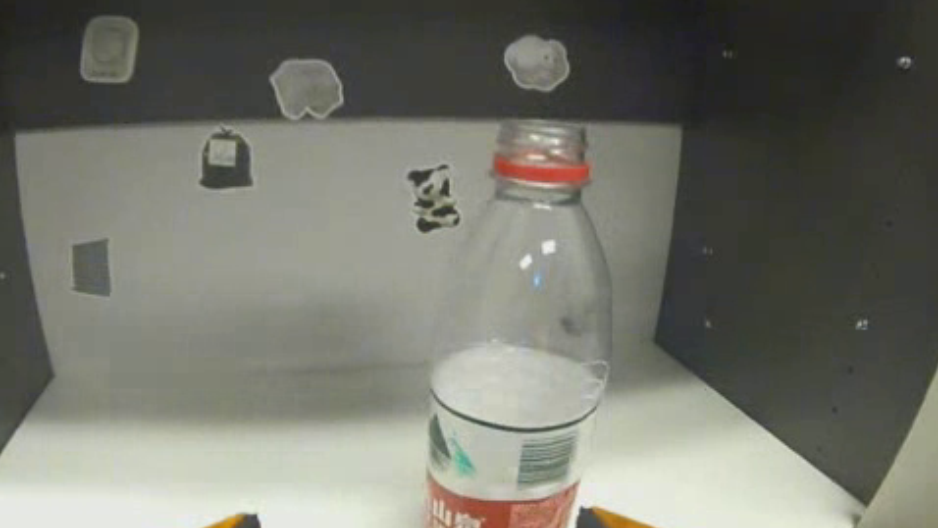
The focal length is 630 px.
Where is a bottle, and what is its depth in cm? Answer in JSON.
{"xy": [524, 326], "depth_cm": 20.2}
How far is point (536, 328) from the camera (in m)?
0.20
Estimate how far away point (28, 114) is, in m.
0.37
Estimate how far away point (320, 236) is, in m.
0.43
